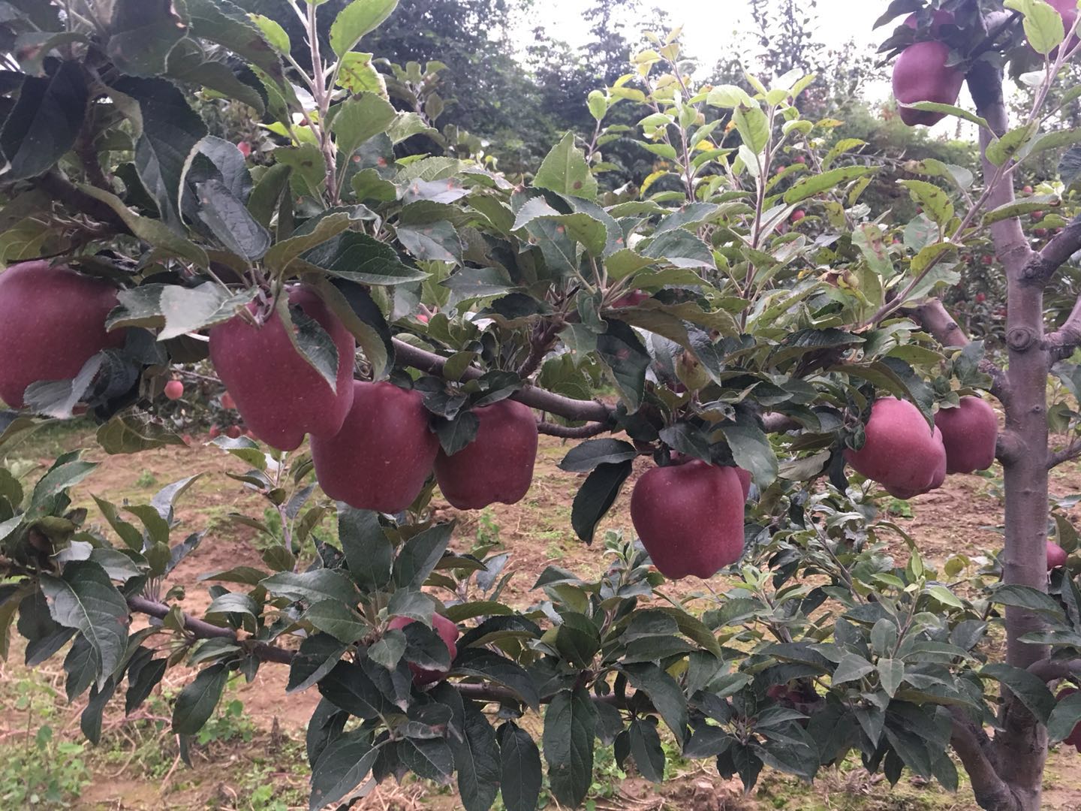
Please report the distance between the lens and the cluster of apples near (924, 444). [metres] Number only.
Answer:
0.798
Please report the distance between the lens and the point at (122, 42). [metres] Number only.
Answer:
0.422
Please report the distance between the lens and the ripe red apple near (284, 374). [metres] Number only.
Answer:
0.470
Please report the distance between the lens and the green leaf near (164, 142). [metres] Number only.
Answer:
0.437
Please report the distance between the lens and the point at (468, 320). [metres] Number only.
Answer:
0.664
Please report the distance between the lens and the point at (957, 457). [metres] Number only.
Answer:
0.923
